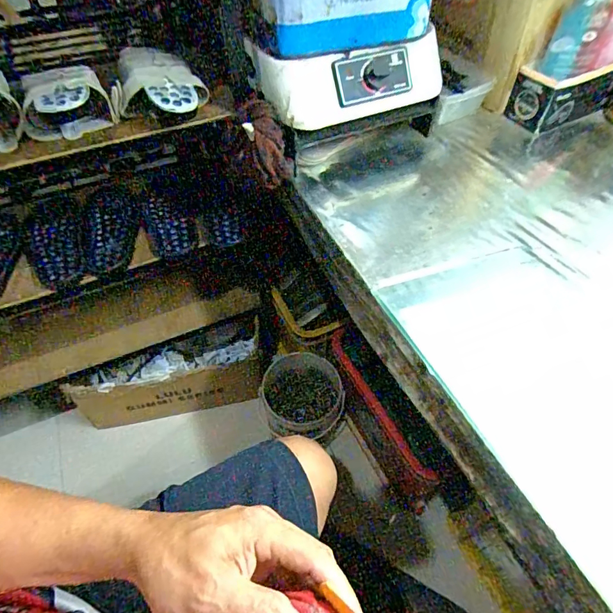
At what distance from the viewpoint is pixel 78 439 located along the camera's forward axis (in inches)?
40.68

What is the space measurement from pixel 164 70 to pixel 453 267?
0.51 metres

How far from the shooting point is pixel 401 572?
2.963ft

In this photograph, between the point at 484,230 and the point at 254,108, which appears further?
the point at 254,108

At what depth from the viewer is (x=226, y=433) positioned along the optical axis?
3.609 feet

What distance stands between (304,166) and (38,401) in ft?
2.51

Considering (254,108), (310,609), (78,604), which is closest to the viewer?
(310,609)

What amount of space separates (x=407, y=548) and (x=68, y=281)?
0.88 m

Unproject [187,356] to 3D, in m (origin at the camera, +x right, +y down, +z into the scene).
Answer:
(-0.320, 0.134, 1.137)

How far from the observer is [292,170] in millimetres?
644

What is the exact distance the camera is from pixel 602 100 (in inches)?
28.47

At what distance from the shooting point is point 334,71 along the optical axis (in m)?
0.59

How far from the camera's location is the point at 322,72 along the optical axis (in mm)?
587

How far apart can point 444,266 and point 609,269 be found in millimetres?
203

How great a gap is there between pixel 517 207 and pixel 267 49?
0.42 m

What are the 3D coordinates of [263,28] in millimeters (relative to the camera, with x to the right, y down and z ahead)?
(-58, -376, 574)

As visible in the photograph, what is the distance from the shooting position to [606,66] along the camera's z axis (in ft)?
2.23

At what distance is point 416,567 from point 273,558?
772 mm

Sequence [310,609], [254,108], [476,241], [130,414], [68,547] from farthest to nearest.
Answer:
[130,414], [254,108], [476,241], [68,547], [310,609]

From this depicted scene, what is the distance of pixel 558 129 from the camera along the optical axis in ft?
2.41

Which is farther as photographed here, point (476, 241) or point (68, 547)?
point (476, 241)

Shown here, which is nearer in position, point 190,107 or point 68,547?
point 68,547

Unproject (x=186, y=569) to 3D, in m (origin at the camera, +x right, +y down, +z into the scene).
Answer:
(-0.075, 0.163, 0.262)
